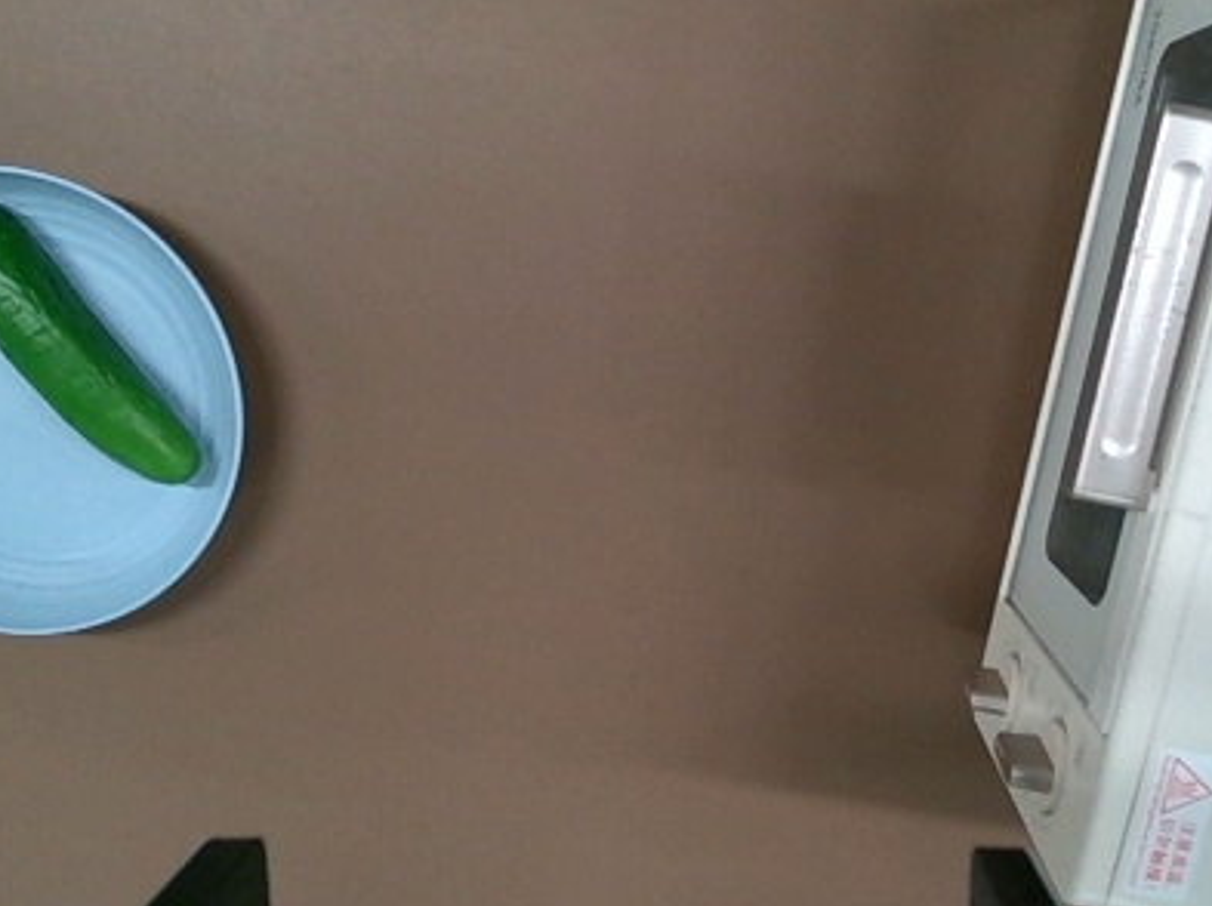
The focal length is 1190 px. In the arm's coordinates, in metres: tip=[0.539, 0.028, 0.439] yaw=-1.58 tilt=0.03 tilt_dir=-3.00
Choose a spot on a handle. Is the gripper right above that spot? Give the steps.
Handle: pixel (1191, 152)
Spot straight below the gripper: (698, 409)
Gap right in the image ≈ 0.165 m
Gap up in the image ≈ 0.107 m
Image right, in the arm's axes = (cos(yaw), sin(yaw)) = (cos(-1.58), sin(-1.58)) = (-0.009, -1.000)
Image up, in the arm's axes = (-sin(yaw), cos(yaw)) = (1.000, -0.009)
Move = gap right · image right + gap up · image up = 0.165 · (-0.009, -1.000) + 0.107 · (1.000, -0.009) = (0.106, -0.166) m
Target = tip + move = (0.539, 0.028) + (0.106, -0.166) = (0.645, -0.138) m
Distance to move = √(0.106² + (-0.166)²) = 0.197 m
Lined up (within 0.02 m)? 0.197 ≥ 0.02, so no
